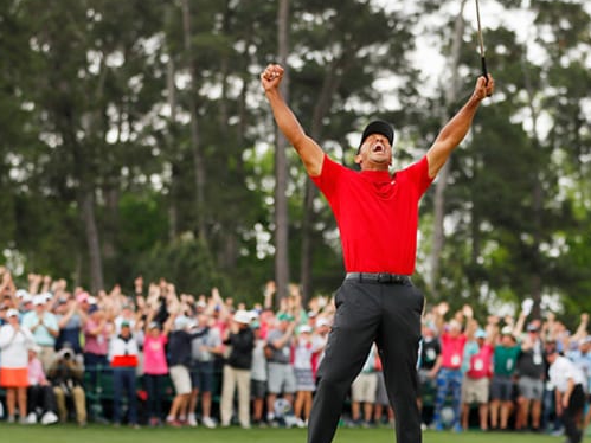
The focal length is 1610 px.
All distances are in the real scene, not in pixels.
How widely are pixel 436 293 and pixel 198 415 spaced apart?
22068 mm

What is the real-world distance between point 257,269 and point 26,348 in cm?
3638

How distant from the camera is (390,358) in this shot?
951cm

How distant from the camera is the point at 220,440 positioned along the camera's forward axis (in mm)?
25027

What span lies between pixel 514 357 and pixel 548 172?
28095mm

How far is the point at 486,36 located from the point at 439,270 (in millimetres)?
8364

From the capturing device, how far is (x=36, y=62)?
50.0 m

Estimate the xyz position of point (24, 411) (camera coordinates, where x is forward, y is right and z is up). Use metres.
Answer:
(25.25, -4.23, -2.96)

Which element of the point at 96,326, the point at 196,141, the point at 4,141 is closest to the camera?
the point at 96,326

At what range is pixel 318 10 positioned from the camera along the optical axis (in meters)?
55.9

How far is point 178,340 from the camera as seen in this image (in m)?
26.3

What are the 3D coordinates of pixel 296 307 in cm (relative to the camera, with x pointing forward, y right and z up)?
(2933, 2, -156)

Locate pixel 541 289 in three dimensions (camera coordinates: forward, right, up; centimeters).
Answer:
(5783, 887, -245)

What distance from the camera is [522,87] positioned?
58053 millimetres

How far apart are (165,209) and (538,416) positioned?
32.3 metres

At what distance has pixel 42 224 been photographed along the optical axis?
50.7 metres

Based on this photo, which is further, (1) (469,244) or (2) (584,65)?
(1) (469,244)

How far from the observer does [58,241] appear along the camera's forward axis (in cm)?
5856

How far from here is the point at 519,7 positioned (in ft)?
172

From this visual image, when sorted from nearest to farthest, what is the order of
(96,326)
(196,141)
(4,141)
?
1. (96,326)
2. (4,141)
3. (196,141)

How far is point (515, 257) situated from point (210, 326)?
31.4 m

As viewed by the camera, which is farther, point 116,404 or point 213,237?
point 213,237

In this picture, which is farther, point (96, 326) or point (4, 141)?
point (4, 141)
